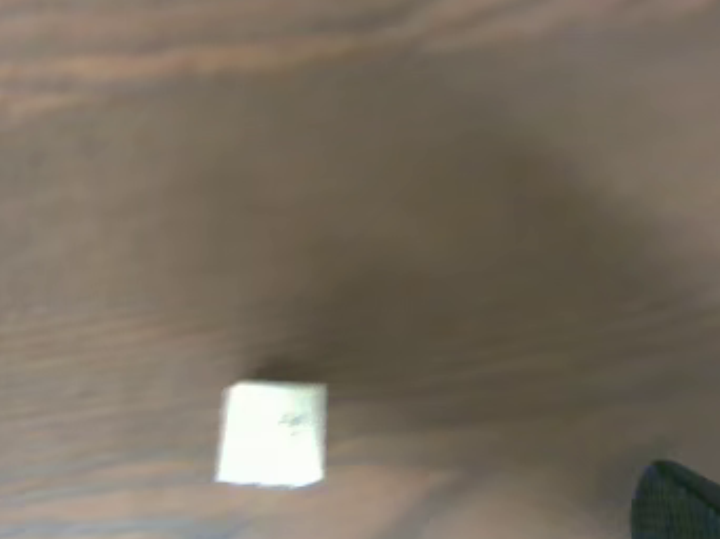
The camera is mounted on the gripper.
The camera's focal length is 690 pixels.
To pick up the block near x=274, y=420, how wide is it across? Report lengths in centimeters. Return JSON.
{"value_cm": 3.2}
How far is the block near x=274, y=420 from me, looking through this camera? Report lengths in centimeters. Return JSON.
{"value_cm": 21.8}
